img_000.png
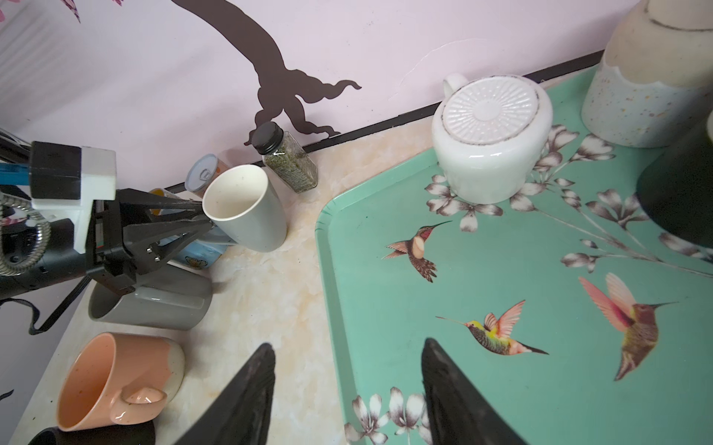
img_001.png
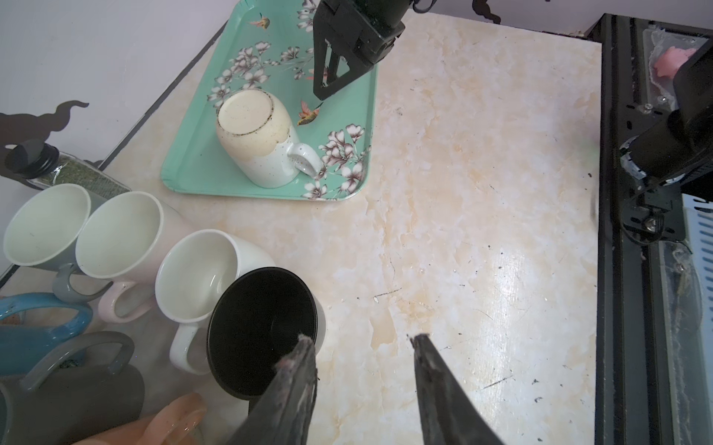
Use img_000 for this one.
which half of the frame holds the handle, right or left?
left
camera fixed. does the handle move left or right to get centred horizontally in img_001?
right
